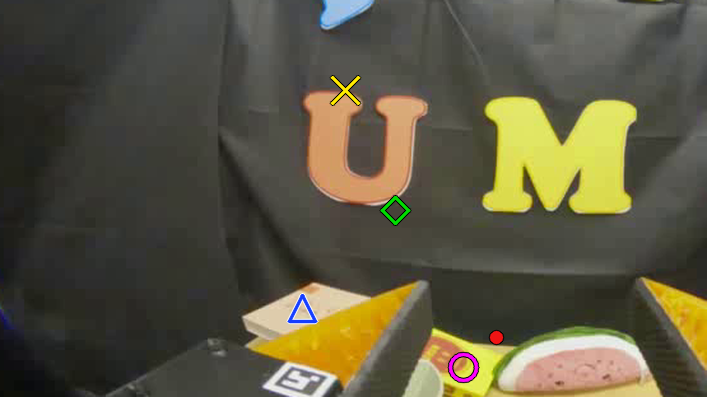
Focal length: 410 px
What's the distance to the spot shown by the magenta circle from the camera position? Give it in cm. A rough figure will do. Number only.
69
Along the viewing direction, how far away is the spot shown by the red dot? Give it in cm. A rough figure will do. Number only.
91
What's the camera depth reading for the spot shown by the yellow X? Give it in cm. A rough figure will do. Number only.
99
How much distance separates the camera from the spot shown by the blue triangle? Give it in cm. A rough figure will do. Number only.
84
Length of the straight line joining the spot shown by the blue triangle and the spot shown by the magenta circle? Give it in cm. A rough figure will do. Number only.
34
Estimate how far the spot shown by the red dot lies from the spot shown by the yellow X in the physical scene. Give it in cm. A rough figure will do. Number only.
77
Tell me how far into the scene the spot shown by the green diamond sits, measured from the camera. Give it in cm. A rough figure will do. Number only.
97
